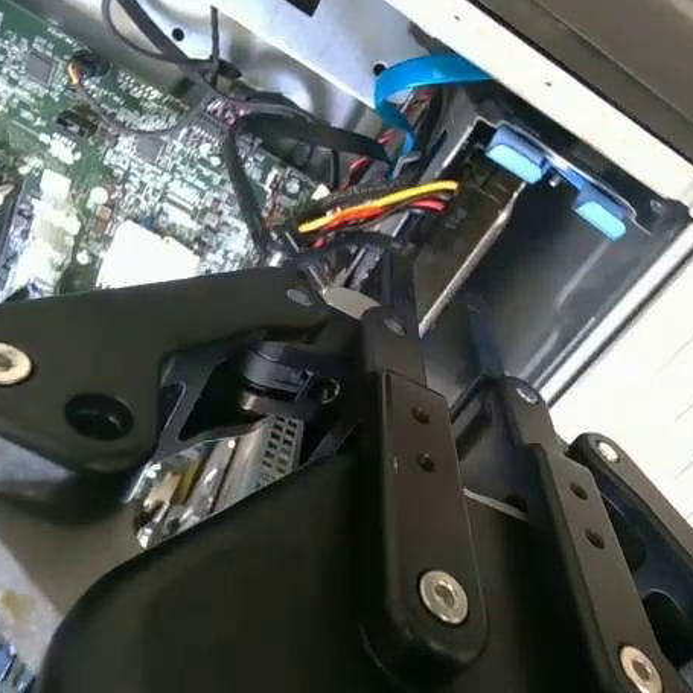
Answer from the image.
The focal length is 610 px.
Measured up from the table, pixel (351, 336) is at 226 millimetres.
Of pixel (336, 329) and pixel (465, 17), pixel (465, 17) is lower.
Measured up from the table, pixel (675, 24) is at 161 millimetres.
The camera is 323 millimetres above the table.
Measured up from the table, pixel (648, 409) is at 0 millimetres.
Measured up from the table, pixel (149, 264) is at 16 millimetres.
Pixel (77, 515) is 277 millimetres above the table.
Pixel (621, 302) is 158 millimetres above the table.
